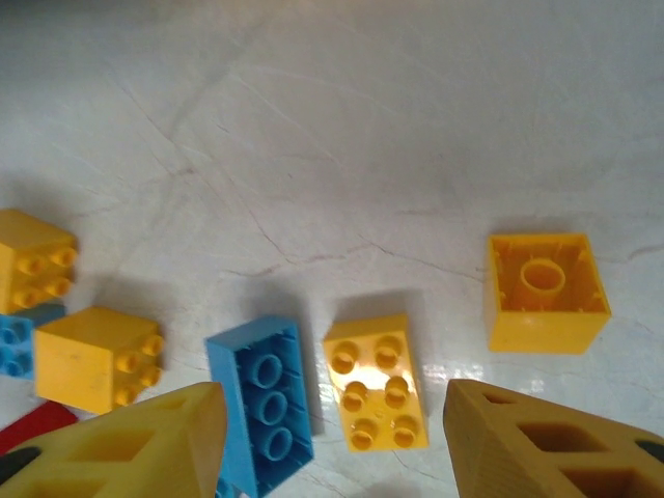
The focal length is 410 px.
**If a robot told to pick up whichever of the yellow brick located at 37,251 or the small yellow-orange studded plastic brick located at 371,368 is on the right grabbed the wrong one, which did it grab?
(A) the small yellow-orange studded plastic brick
(B) the yellow brick**
B

**Which arrow key, left or right, moves a cursor on this image from the small yellow-orange studded plastic brick located at 371,368 toward the yellow brick located at 37,251?
(A) right
(B) left**
B

**If a loop walks image rows from top to bottom, which of the yellow brick located at 37,251 or the small yellow-orange studded plastic brick located at 371,368 does it hit first?
(A) the yellow brick
(B) the small yellow-orange studded plastic brick**
A

